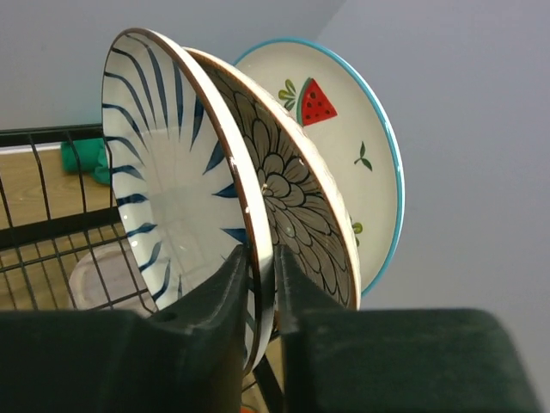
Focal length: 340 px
- Is it the case that the black floral plate located at (x=292, y=215) lies farther from the camera than the red-fruit plate located at (x=352, y=129)?
= no
- depth of the spot at (x=304, y=119)
Use cm. Digits only.
= 24.3
- Estimate the extra distance from the camera to the spot at (x=267, y=72) compared with the spot at (x=342, y=88). Use cm. Digits only.
= 4.6
